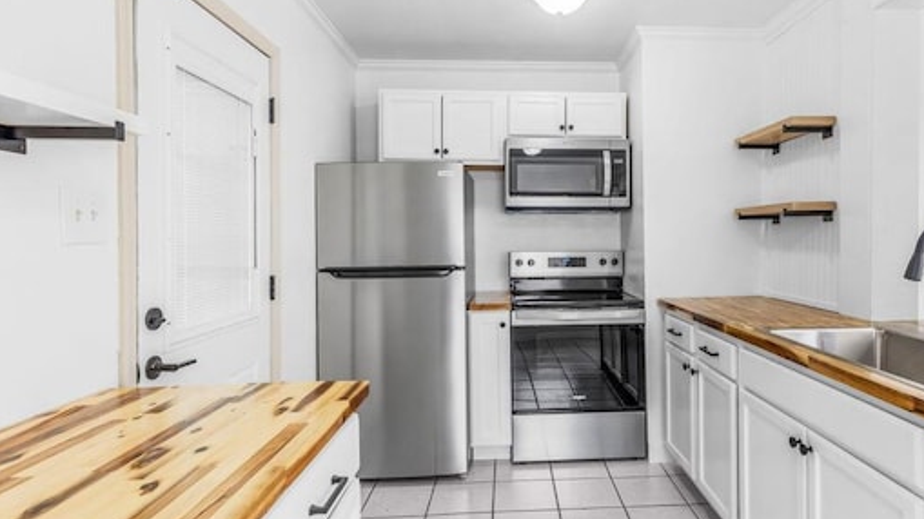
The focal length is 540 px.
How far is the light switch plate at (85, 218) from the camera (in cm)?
124.8
